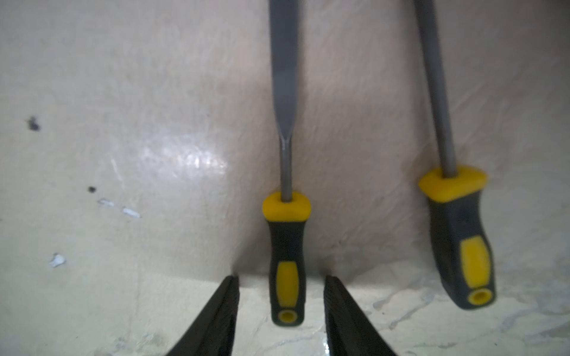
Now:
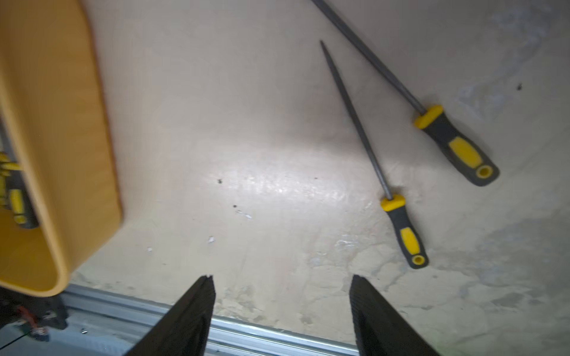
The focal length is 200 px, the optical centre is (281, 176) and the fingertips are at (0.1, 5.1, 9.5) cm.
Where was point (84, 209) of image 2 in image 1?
out of view
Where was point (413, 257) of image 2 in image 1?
[472, 293]
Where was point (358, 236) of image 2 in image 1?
[361, 248]
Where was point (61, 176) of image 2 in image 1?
out of view
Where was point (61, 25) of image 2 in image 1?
out of view
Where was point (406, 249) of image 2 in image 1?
[464, 278]
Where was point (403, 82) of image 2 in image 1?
out of view
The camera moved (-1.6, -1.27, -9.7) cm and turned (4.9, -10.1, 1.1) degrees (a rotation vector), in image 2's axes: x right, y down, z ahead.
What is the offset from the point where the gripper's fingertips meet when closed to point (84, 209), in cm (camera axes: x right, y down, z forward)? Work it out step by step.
In image 1: out of view, so can't triangulate
Estimated depth ≈ 16.3 cm
Right of the camera ≈ -16.1 cm
Down from the camera ≈ 2.5 cm
Offset = (right, down, depth) − fingertips = (-16.1, 2.5, 16.3) − (0.1, 5.1, 9.5) = (-16.2, -2.6, 6.8) cm
Is that point where the fingertips would close? no
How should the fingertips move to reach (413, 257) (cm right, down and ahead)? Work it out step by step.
In image 1: (472, 293)
Lens distortion: small
Corrected for the turn = (472, 293) rotated by (-4.9, 10.1, -1.1) degrees = (575, 344)
Disparity in x = 575 − 413 = 162 px
Pixels from centre = 575 − 281 = 294 px
Depth = (focal length × move right − pixels from centre × move ahead) / disparity = (200 × (-1.6) − 294 × (-9.7)) / 162 = (-320 − (-2851.8)) / 162 = 2531.8 / 162 = 15.6 cm
Right of the camera ≈ 10.3 cm
Down from the camera ≈ 5.9 cm
Offset = (right, down, depth) − fingertips = (10.3, 5.9, 15.6) − (0.1, 5.1, 9.5) = (10.2, 0.8, 6.1) cm
Is that point where the fingertips would close? no
